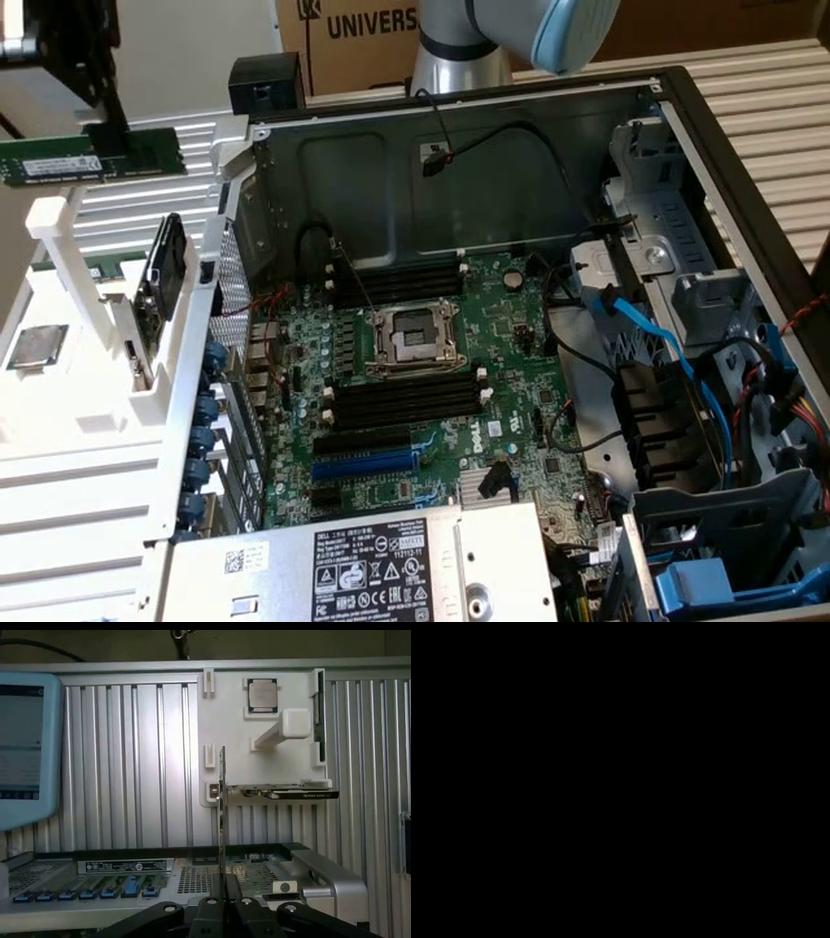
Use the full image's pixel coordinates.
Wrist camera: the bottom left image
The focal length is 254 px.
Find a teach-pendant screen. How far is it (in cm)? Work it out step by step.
Location: (25, 746)
Edges: (19, 798), (21, 685)
Size in pixels = sqrt((21 - 19)**2 + (798 - 685)**2) = 113 px
Actual size ~ 16.3 cm
Distance from the camera = focal length * actual size / size in pixels = 254 * 16.3 / 113 = 36.6 cm
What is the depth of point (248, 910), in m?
0.100
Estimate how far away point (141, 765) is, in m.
0.394
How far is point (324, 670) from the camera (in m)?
0.369
